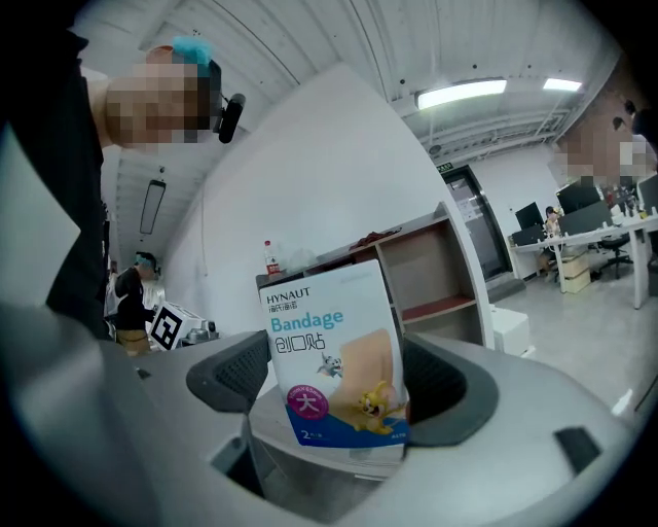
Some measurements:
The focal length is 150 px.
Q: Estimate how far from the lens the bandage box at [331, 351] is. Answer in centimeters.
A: Approximately 8.6 cm.
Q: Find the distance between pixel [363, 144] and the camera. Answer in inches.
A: Its depth is about 26.9 in.
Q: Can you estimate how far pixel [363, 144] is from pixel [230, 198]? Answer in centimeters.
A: approx 120.0 cm
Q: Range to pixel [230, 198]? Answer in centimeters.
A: It's roughly 120.6 cm from the lens.
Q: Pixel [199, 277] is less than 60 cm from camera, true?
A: no
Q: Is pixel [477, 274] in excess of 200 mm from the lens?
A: yes
